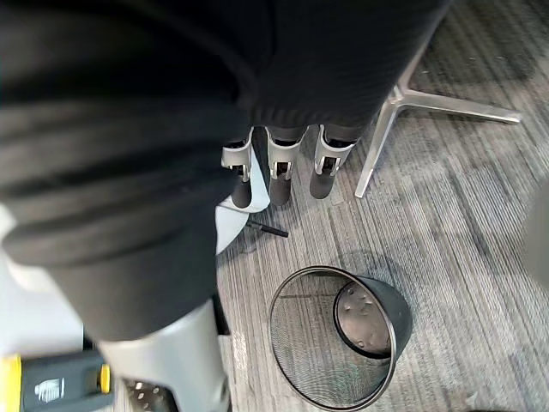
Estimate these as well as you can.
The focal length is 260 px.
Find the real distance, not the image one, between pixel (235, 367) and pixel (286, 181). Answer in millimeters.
852 mm.

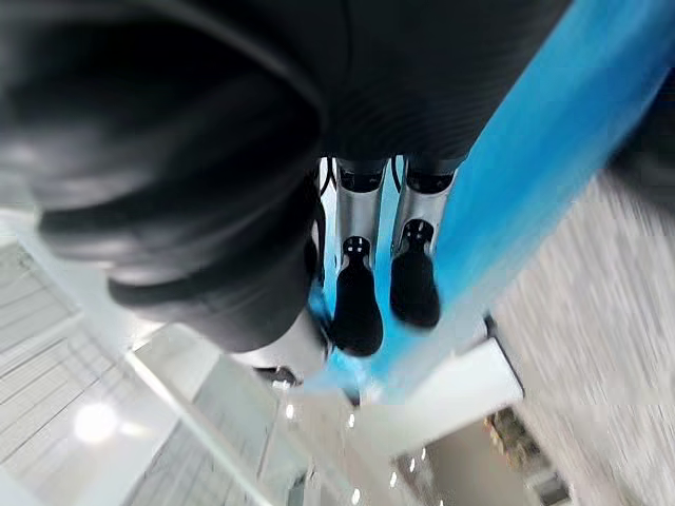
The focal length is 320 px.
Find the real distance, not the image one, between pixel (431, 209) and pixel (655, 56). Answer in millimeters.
170 mm.

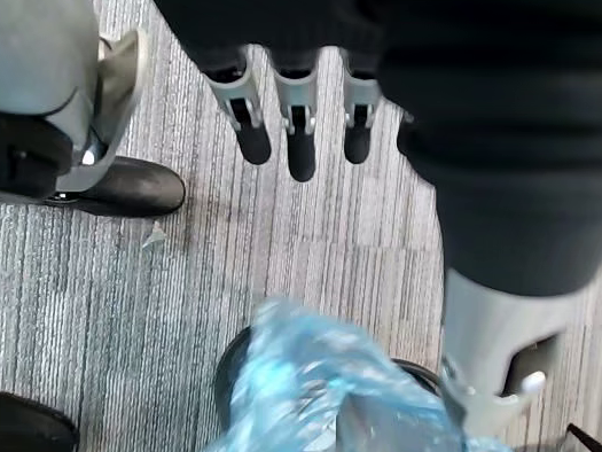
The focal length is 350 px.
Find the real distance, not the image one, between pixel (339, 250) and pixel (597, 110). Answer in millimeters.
459 mm.

